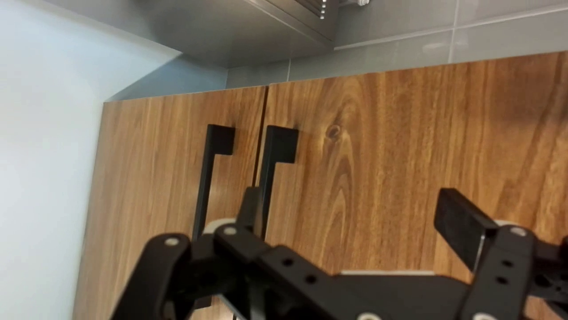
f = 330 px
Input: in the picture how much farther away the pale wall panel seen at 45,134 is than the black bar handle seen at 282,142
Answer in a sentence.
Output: From the viewpoint, the pale wall panel seen at 45,134 is farther than the black bar handle seen at 282,142 by approximately 40.7 centimetres.
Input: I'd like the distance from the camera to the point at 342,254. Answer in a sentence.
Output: Looking through the camera, the point at 342,254 is about 28.0 centimetres away.
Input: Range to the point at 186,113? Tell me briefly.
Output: The scene depth at the point at 186,113 is 49.5 centimetres.
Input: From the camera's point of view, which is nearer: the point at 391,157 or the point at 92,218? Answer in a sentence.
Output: Between the point at 391,157 and the point at 92,218, the one closer to the camera is the point at 391,157.
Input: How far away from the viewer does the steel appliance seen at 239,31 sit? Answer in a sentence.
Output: The steel appliance seen at 239,31 sits 67.4 centimetres from the camera.
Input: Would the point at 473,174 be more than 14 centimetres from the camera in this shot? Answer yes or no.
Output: yes
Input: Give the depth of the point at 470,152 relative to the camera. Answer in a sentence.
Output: From where the picture was taken, the point at 470,152 is about 21.8 centimetres away.
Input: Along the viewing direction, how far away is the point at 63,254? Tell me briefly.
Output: The depth of the point at 63,254 is 76.9 centimetres.
